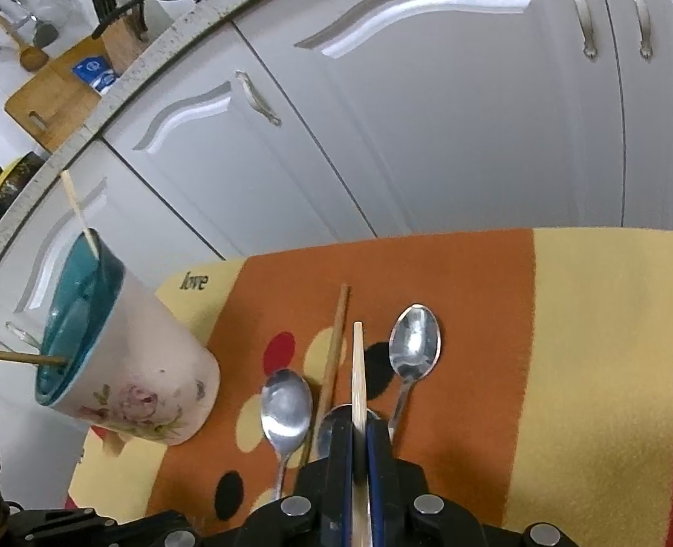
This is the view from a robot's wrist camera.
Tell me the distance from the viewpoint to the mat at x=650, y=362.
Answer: 13.3 centimeters
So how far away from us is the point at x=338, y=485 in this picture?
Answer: 8.1 centimeters
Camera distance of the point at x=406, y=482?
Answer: 8.5 centimeters
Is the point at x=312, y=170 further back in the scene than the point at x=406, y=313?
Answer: yes
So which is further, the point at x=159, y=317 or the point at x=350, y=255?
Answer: the point at x=350, y=255
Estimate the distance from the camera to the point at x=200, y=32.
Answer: 41.7 centimeters
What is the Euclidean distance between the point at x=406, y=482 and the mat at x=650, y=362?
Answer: 14.8 centimeters
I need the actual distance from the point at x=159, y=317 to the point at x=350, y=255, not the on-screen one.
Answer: 14.9 centimeters
